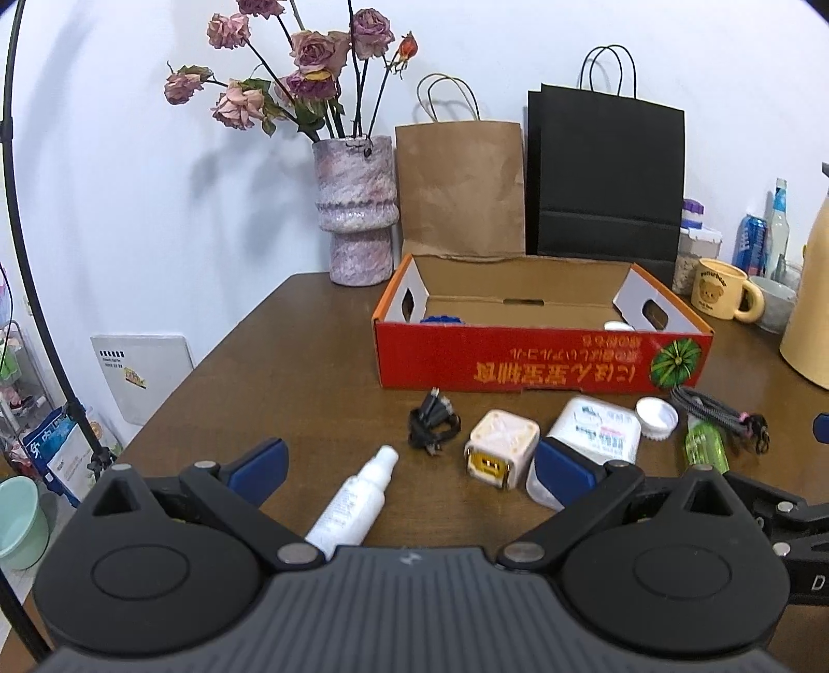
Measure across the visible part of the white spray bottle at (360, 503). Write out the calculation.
Real size ~ 2.9 cm
Opposite edges: (339, 488), (378, 516)
Size in pixels = sqrt((378 - 339)**2 + (516 - 488)**2) = 48 px
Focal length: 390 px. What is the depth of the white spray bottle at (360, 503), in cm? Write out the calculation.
Distance = focal length * real size / size in pixels = 390 * 2.9 / 48 = 23.6 cm
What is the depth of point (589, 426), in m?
0.24
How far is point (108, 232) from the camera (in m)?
0.73
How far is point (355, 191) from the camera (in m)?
0.54
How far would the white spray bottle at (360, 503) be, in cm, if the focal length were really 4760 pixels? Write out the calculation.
Distance = focal length * real size / size in pixels = 4760 * 2.9 / 48 = 287.6 cm
